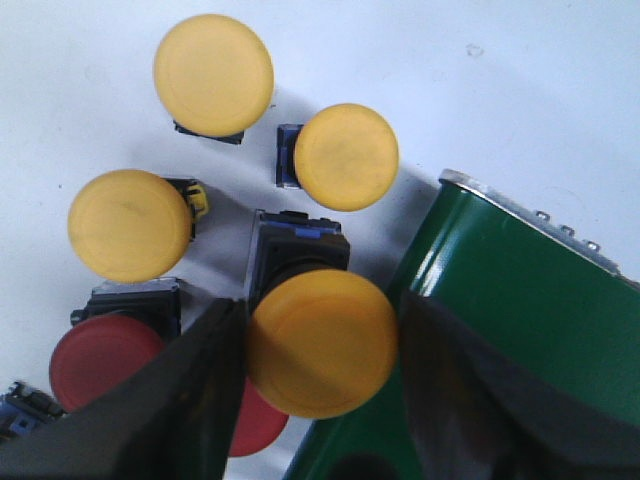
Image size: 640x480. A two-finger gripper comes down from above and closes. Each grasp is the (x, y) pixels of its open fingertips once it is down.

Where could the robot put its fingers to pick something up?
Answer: [[82, 155], [197, 273]]

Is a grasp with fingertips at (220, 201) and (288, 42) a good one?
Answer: No

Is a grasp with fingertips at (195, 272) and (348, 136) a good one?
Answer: No

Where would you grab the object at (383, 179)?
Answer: [[326, 231], [334, 81]]

